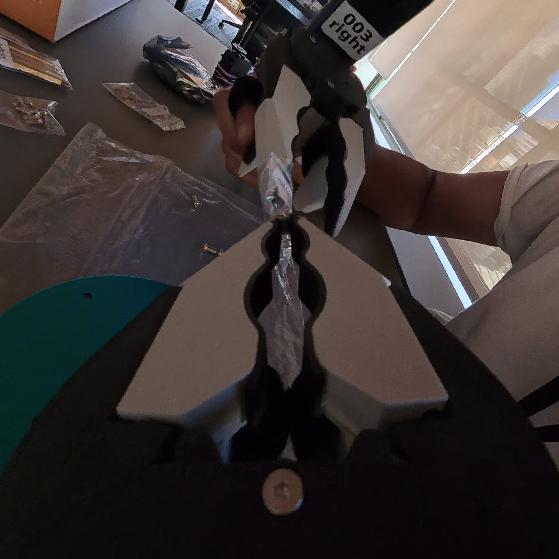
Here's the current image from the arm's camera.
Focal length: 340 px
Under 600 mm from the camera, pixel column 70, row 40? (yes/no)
yes

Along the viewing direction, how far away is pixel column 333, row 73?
235 mm

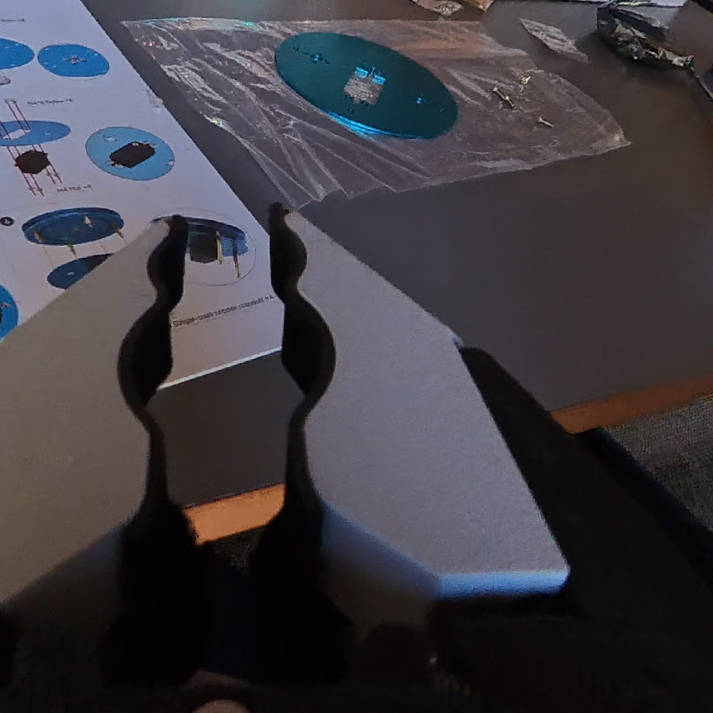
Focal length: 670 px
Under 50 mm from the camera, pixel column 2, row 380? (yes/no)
no

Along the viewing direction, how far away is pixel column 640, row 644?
69 mm

